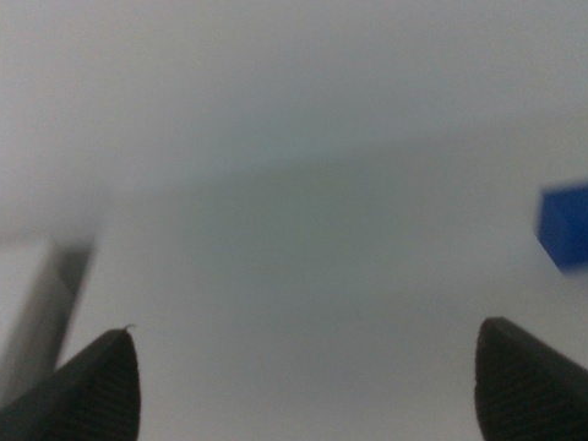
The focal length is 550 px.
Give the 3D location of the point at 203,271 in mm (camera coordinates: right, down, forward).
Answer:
(-80, 45, 494)

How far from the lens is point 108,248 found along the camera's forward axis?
0.55 meters

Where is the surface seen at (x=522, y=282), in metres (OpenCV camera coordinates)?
(0.168, 0.046, 0.409)

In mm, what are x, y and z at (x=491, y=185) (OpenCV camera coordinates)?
(185, -33, 518)

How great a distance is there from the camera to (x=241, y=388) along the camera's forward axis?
0.38 metres

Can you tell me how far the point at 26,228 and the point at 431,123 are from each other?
48.3 cm

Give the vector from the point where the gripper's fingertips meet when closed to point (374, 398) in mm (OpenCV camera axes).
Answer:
(47, 85, 235)

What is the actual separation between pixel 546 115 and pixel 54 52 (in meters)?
0.51

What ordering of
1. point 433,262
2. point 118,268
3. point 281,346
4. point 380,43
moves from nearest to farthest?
point 281,346, point 433,262, point 118,268, point 380,43

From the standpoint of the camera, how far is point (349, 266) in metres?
0.46

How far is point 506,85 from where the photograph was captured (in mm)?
594

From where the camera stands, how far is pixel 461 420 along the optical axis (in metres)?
0.33

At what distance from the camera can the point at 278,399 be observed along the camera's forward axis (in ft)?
1.20

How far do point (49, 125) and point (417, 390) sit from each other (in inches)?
17.91

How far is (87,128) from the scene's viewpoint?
1.929ft

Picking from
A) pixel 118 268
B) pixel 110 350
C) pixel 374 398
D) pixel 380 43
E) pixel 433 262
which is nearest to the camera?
pixel 110 350

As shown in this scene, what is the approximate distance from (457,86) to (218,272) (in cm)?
32.3

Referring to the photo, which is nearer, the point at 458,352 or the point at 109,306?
the point at 458,352

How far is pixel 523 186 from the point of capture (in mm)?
508

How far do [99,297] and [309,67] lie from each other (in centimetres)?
30.2

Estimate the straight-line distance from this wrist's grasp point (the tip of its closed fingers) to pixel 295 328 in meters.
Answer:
0.30

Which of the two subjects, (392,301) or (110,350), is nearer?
(110,350)

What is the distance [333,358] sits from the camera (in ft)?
1.26

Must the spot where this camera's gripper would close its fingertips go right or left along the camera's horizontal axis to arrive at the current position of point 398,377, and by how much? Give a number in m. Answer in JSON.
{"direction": "right", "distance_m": 0.064}

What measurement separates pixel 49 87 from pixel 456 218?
0.41 meters

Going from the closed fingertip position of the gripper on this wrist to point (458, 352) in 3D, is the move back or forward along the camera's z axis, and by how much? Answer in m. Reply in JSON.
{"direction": "forward", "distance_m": 0.251}

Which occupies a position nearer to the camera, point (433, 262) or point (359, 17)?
point (433, 262)
